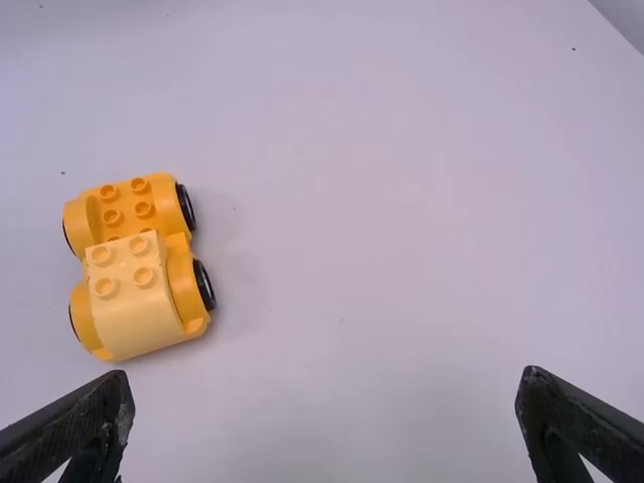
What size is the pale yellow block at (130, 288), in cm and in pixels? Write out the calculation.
True span ≈ 5.2 cm
Edges: (120, 239), (144, 351)
Apparent span = √((144 - 120)² + (351 - 239)²) = 115 px
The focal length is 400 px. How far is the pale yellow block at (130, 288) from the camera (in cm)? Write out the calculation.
Distance = focal length × true span / apparent span = 400 × 5.2 / 115 = 18.1 cm
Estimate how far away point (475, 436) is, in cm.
18.6
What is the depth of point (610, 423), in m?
0.065
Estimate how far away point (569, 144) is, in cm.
26.9
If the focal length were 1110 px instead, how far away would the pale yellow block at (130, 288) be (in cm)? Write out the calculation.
Distance = focal length × true span / apparent span = 1110 × 5.2 / 115 = 50.2 cm
